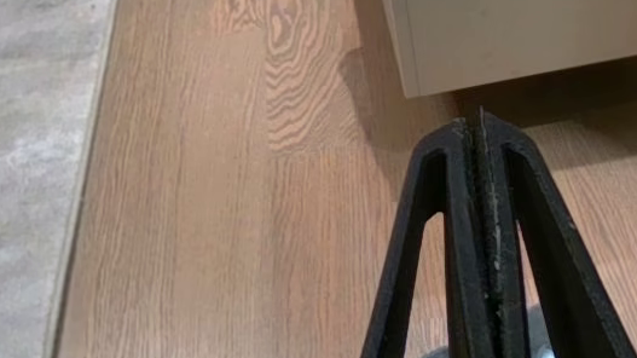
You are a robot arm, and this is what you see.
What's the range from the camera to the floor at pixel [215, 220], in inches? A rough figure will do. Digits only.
41
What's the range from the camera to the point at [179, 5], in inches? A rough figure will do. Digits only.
55
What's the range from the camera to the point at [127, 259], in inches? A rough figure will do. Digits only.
41
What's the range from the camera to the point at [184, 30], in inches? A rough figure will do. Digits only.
53
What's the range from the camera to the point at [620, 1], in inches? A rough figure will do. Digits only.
36
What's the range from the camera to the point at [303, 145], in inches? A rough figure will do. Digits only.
44
